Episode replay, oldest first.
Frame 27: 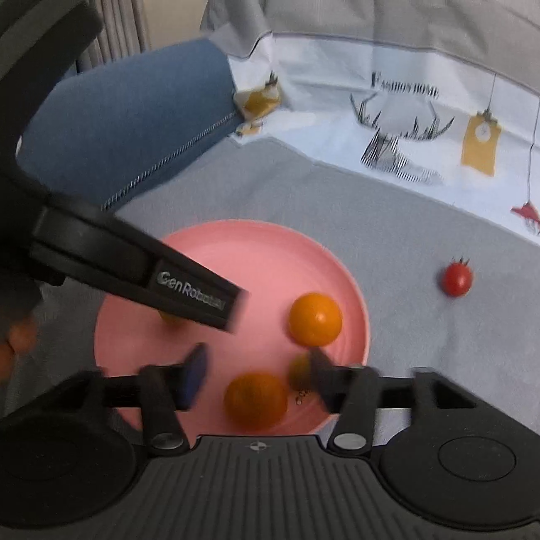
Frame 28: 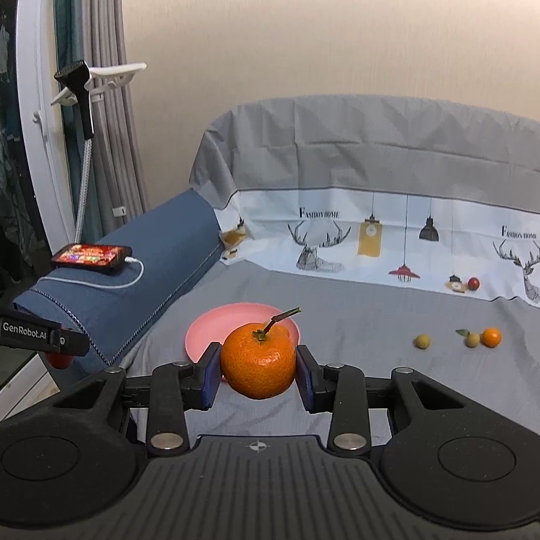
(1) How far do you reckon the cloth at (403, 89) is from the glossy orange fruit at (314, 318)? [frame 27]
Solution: 431 millimetres
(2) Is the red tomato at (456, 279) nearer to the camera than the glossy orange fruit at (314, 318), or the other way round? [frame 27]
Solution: The glossy orange fruit
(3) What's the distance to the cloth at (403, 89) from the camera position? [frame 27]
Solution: 396 millimetres
